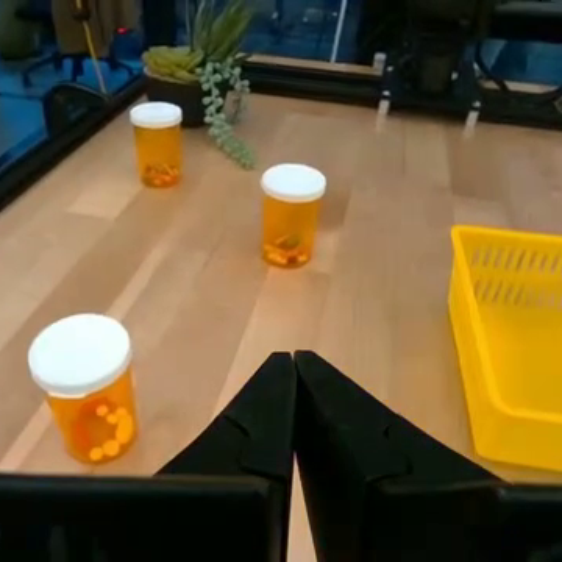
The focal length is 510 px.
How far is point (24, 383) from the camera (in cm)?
29.9
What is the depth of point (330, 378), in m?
0.090
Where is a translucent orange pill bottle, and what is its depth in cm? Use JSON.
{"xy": [81, 350], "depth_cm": 23.6}
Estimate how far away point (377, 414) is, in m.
0.074
